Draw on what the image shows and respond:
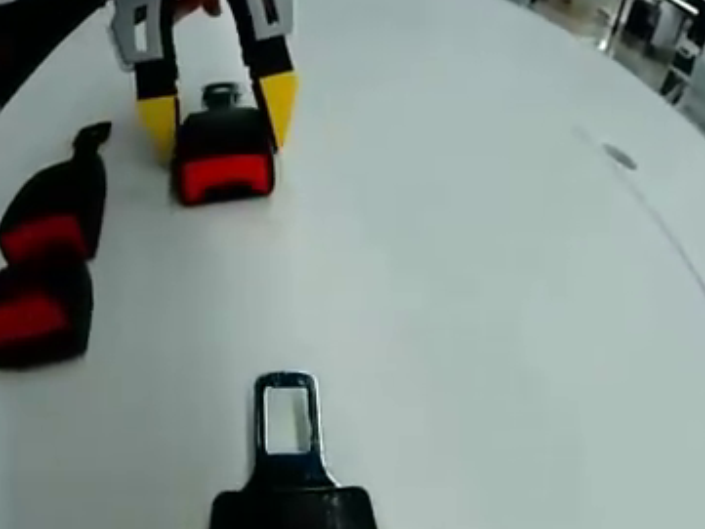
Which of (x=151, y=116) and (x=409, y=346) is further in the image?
(x=151, y=116)

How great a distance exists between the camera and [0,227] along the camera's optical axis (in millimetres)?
148

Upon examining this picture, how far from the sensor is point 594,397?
0.553 feet

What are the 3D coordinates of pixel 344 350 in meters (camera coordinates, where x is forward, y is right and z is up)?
(0.165, -0.003, -0.035)

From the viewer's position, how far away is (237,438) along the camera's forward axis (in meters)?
0.14

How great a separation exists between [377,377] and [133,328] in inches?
4.15

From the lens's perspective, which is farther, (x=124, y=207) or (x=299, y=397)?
(x=124, y=207)

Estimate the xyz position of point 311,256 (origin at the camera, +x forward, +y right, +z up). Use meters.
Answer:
(0.197, -0.019, 0.004)

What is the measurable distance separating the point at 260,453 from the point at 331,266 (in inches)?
3.74

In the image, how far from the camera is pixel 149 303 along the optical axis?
168 mm

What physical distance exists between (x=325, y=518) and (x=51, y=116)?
1.289ft

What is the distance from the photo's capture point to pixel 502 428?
152 mm

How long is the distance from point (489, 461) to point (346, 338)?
77 mm

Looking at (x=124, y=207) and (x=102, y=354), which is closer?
(x=102, y=354)

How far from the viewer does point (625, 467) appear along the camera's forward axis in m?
0.15

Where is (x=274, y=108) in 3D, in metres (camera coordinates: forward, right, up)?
(0.228, -0.041, 0.093)

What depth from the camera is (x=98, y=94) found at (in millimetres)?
317

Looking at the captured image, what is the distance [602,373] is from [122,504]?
0.730ft

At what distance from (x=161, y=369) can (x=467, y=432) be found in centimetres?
12.5

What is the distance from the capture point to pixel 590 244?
24.4 centimetres

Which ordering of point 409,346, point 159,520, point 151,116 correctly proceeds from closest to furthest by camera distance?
point 159,520 → point 409,346 → point 151,116

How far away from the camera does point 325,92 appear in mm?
324

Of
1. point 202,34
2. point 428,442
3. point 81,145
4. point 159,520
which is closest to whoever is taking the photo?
point 159,520
